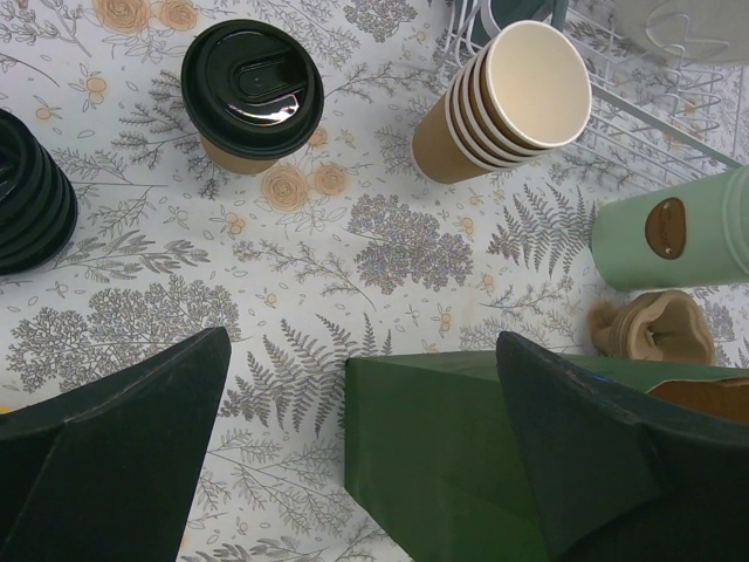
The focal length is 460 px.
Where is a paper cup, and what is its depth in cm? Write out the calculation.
Position in the image: (536, 96)
Endpoints: (506, 28), (564, 144)
Apparent size = √((564 - 506)² + (144 - 28)²) = 130 px
Physical size ≈ 8.6 cm
Distance from the camera = focal length · physical size / apparent size = 460 · 8.6 / 130 = 30.4 cm
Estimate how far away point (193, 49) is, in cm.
27.5
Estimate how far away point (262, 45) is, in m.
0.281
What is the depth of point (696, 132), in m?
0.581
